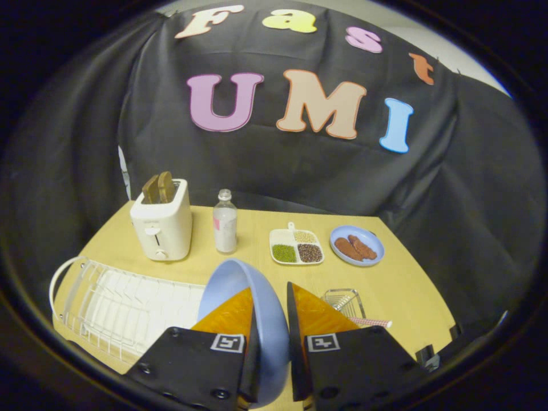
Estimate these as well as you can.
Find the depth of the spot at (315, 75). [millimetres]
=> 589 millimetres
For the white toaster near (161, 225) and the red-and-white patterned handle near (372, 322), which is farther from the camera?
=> the white toaster
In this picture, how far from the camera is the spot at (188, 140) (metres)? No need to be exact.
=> 0.74 metres
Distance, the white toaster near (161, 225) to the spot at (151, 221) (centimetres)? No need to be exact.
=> 3 centimetres
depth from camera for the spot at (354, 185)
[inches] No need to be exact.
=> 33 inches
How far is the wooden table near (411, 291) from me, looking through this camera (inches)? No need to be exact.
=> 15 inches
